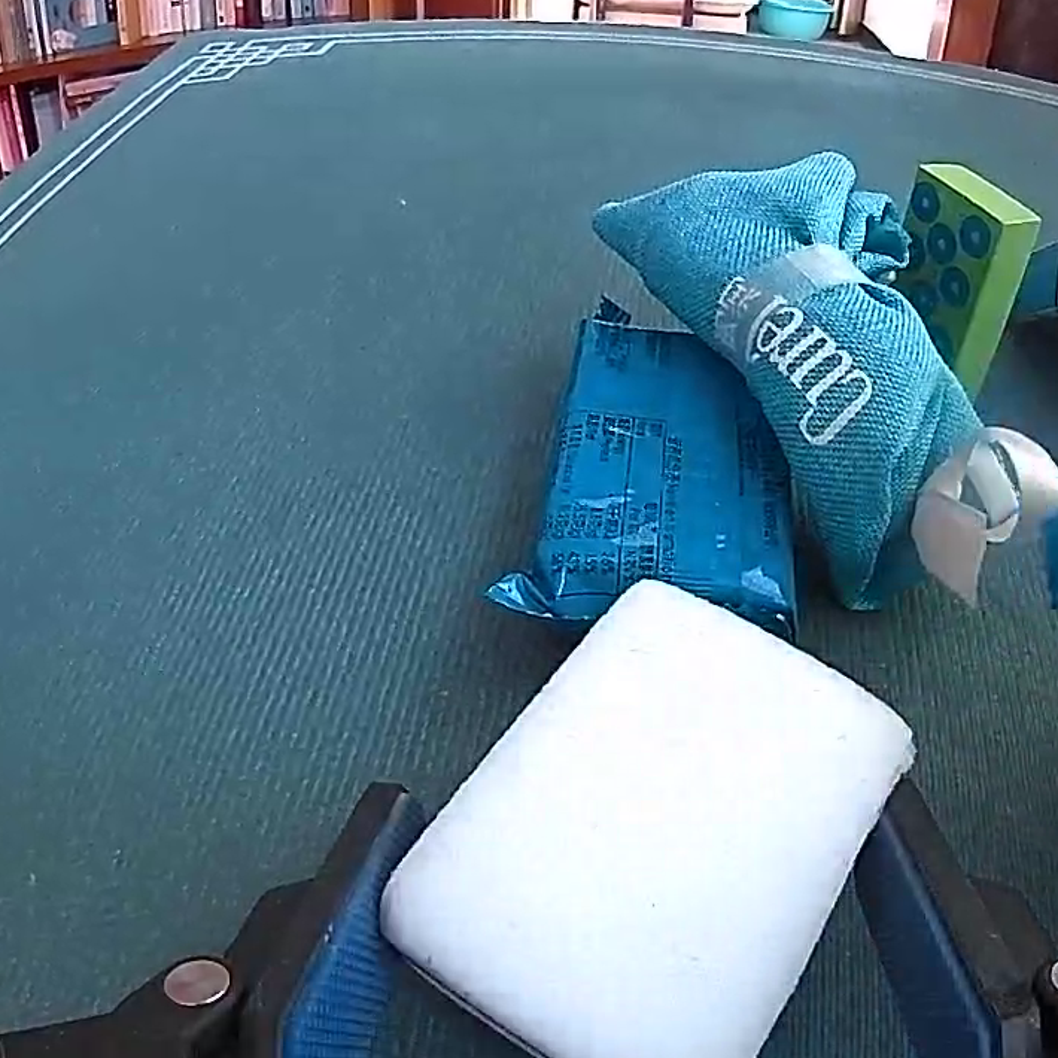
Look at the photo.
Query: To crop this photo so the white sponge block at (648, 838) is cut out but the teal cloth pouch stays in, which side should be trimmed: left or right?
Result: left
Query: Suppose a pointer is wrongly resting on the teal cloth pouch instead of the white sponge block at (648, 838). To fix it, should it slide left or right in the picture?
Result: left
Query: If a photographer sorted just the teal cloth pouch and the white sponge block at (648, 838) into near and far layers, would the teal cloth pouch go in the background or the foreground?
Result: the background
Query: In a y-up frame laid over the photo, is the y component of the offset vector from the white sponge block at (648, 838) toward the teal cloth pouch negative or positive?
Result: positive
Query: Would a depth camera at this viewpoint give the white sponge block at (648, 838) a lesser depth reading than the teal cloth pouch?
Result: yes
